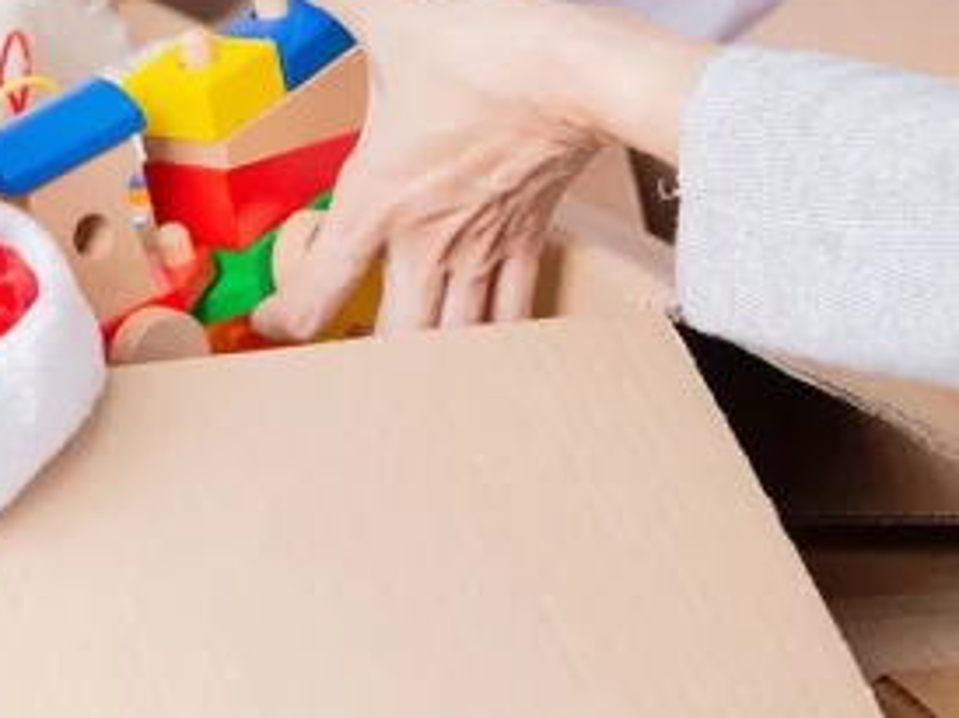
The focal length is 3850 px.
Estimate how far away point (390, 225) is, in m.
1.310
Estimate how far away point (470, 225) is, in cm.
131.1
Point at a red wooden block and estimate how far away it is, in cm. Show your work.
Position in the image: (246, 194)
Endpoints: (155, 215), (355, 148)
Span in pixels = sqrt((355 - 155)^2 + (215 - 148)^2) = 211 px
Real span: about 7.4 cm
Distance = focal length * real span / span in pixels = 3850 * 7.4 / 211 = 135.0 cm
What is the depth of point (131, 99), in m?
1.325
